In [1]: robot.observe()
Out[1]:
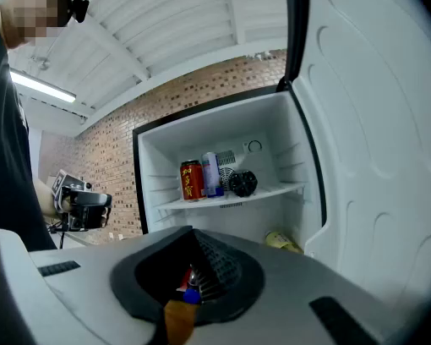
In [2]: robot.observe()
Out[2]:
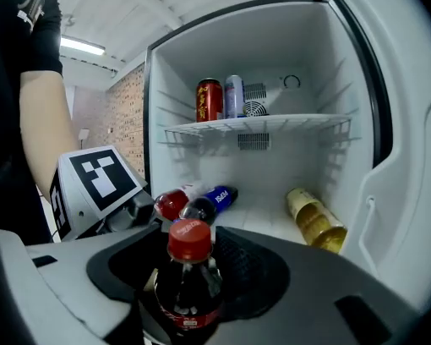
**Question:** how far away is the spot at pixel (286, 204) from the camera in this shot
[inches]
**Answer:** Roughly 13.9 inches from the viewpoint.

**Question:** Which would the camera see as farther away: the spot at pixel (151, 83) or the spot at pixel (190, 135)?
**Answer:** The spot at pixel (190, 135) is further.

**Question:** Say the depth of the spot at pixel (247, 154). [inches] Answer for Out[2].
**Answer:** 15.0 inches or so.

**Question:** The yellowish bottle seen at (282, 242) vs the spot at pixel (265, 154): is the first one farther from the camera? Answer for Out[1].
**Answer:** no

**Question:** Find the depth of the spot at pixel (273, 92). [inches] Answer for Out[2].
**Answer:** Maybe 12.6 inches.

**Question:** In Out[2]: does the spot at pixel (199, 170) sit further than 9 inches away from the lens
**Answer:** yes

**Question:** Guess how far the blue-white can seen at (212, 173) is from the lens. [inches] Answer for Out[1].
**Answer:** Around 15.4 inches.

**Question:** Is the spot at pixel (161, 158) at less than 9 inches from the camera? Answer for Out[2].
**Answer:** no

